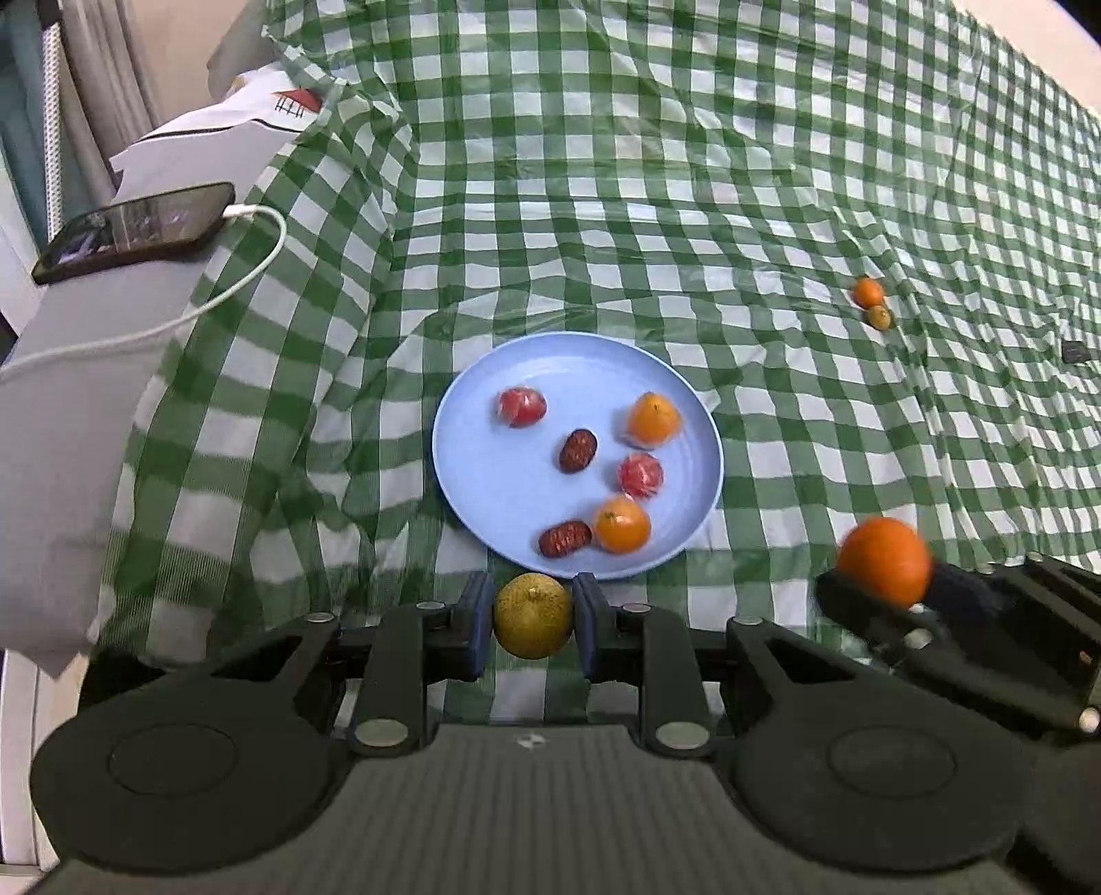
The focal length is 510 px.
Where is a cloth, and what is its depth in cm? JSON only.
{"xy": [682, 182], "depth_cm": 56.2}
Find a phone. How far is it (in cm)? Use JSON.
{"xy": [166, 225], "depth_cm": 24.5}
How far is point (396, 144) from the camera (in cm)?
50.0
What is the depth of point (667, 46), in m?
0.480
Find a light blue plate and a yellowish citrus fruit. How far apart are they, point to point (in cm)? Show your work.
Light blue plate: pixel (499, 476), depth ≈ 34.6 cm
Yellowish citrus fruit: pixel (533, 607), depth ≈ 12.6 cm
Offset in the image plane ≈ 3.5 cm
Depth offset = 34.6 - 12.6 = 22.0 cm
Total distance = sqrt(offset in the image plane^2 + depth offset^2) = sqrt(3.5^2 + 22.0^2) = 22.3 cm
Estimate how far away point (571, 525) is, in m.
0.314
